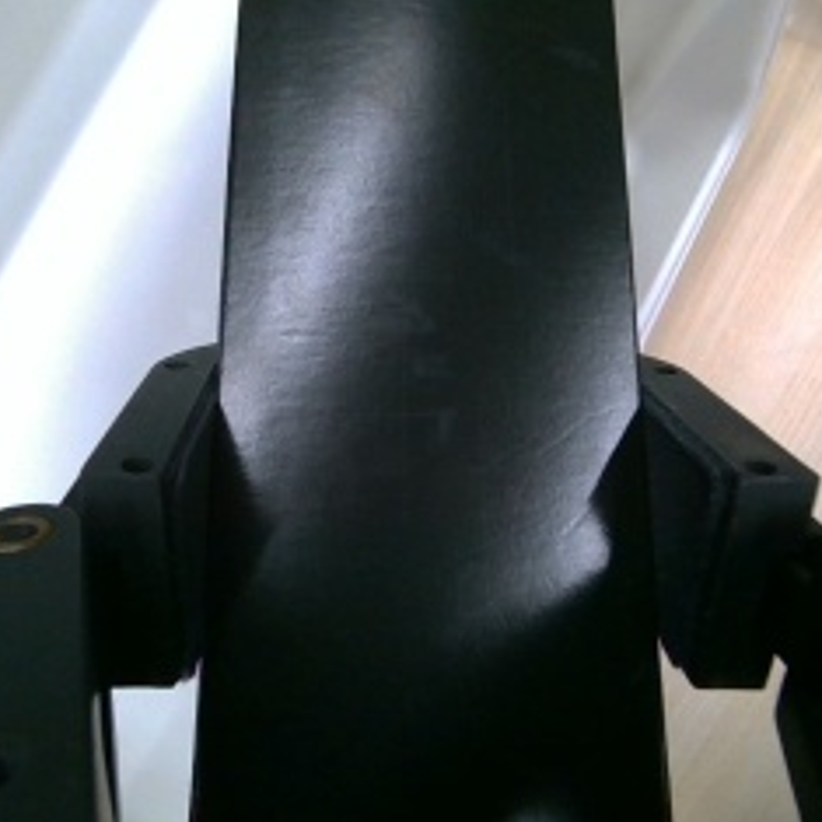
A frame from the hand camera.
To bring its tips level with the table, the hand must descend 11.1 centimetres.
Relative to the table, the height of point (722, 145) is 2.5 centimetres.
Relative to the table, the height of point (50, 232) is 0.0 centimetres.
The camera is 22.3 centimetres above the table.
